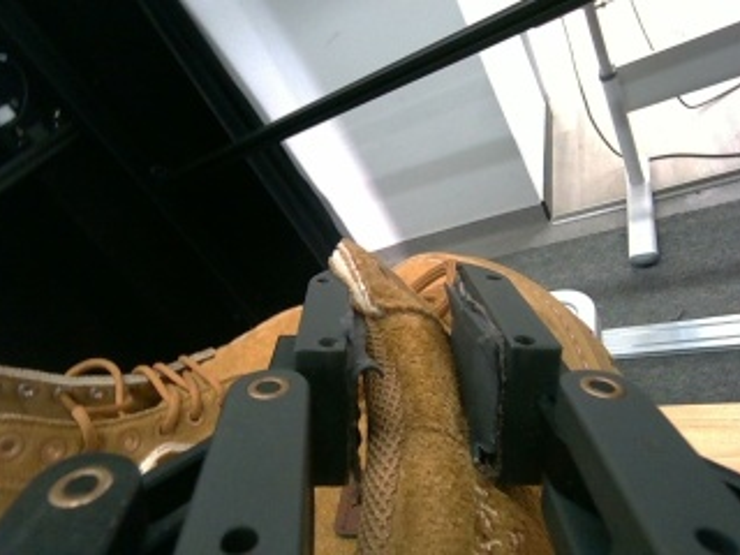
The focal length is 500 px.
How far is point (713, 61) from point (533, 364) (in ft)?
5.265

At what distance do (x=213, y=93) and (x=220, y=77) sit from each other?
0.635 ft

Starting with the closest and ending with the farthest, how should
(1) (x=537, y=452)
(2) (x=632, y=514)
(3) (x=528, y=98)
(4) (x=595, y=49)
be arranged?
1. (2) (x=632, y=514)
2. (1) (x=537, y=452)
3. (4) (x=595, y=49)
4. (3) (x=528, y=98)

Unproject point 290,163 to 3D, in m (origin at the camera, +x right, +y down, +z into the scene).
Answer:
(-0.260, -0.373, 1.636)

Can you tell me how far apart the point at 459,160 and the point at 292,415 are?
5.360ft

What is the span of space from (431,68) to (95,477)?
917 mm

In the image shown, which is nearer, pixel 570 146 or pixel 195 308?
pixel 195 308

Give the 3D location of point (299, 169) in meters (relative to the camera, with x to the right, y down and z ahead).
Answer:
(-0.238, -0.362, 1.690)

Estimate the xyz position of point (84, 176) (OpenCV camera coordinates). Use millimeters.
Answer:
(-703, -248, 1219)

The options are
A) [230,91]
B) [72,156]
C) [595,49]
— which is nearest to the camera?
[72,156]

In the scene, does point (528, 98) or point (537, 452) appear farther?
point (528, 98)

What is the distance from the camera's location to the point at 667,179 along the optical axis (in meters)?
1.539

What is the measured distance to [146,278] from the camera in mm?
1345

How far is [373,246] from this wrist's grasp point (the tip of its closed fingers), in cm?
187.8

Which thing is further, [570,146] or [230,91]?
[570,146]

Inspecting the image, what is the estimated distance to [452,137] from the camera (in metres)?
1.570

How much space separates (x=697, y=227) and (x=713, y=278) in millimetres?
198

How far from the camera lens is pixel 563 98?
218.6cm

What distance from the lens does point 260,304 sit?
156.7 cm

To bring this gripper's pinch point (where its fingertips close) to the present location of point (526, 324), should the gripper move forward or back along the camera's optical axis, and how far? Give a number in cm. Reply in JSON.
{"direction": "back", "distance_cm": 2.5}

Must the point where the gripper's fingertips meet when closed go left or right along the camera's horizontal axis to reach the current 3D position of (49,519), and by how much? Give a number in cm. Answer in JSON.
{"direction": "left", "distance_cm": 4.1}

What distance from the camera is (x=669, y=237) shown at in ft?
4.490

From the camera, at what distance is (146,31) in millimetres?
1122

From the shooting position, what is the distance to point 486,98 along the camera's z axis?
1456mm

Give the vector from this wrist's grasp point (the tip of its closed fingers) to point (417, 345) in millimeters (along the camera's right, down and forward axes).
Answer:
(3, 8, -6)

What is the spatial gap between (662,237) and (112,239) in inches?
57.70

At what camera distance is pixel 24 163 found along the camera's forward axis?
111.4cm
